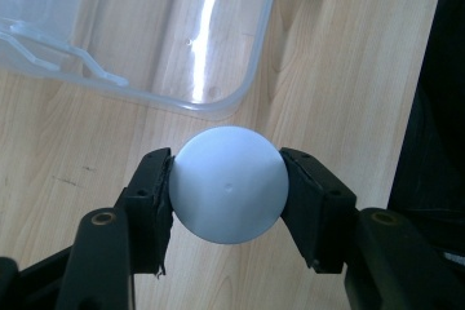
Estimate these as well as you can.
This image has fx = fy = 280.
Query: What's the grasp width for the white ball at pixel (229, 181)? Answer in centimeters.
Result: 3.7 cm
